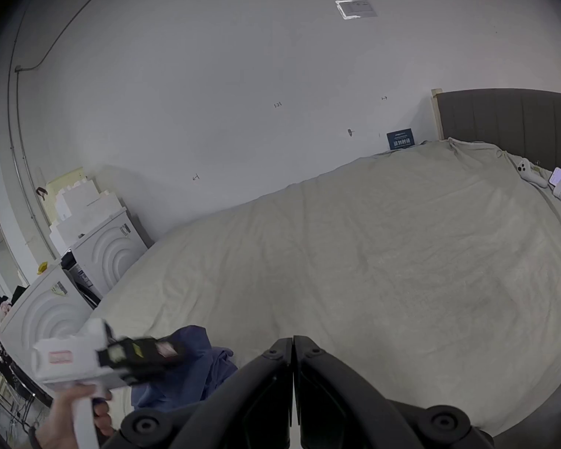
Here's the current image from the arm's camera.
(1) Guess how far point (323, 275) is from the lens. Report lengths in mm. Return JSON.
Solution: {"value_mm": 394}
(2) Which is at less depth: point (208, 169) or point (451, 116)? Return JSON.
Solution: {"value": "point (451, 116)"}
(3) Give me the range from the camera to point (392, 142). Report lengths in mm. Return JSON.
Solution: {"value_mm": 1097}
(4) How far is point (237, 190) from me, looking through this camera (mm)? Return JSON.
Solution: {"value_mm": 1289}
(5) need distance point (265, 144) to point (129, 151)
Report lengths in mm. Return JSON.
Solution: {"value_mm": 985}
